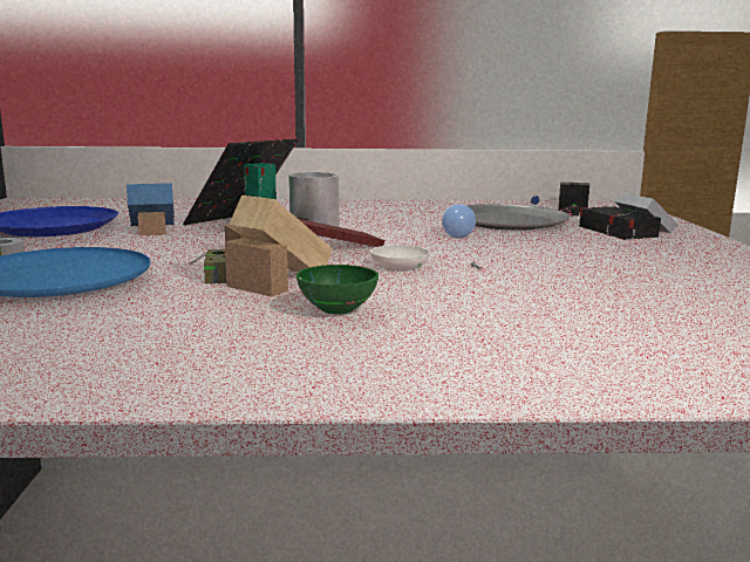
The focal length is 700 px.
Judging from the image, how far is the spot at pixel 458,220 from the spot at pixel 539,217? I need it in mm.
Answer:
287 millimeters.
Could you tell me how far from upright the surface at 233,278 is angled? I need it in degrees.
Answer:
0°.
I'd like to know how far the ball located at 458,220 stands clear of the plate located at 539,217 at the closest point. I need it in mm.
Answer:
43 millimeters.
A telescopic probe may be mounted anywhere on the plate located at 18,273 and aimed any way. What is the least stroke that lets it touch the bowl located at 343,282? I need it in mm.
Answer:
226 millimeters.
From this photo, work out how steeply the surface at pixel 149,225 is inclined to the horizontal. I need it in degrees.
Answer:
90°.
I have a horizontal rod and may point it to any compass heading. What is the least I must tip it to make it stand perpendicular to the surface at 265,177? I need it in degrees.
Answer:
0°.
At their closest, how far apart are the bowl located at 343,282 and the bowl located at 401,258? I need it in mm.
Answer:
133 millimeters.
